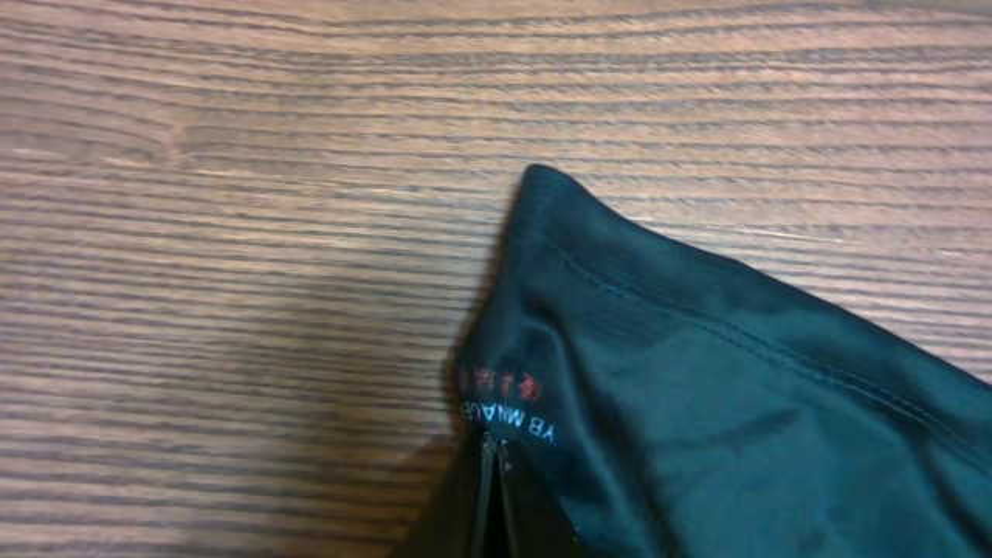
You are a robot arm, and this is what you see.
<question>Could you work out how far sideways the hand has to go to line up with the fabric @ (x=729, y=423)?
A: 2 inches to the left
B: 2 inches to the right</question>
<answer>B</answer>
<question>please estimate depth for the fabric @ (x=729, y=423)
A: 8 inches
B: 23 inches
C: 13 inches
D: 5 inches</question>
<answer>D</answer>
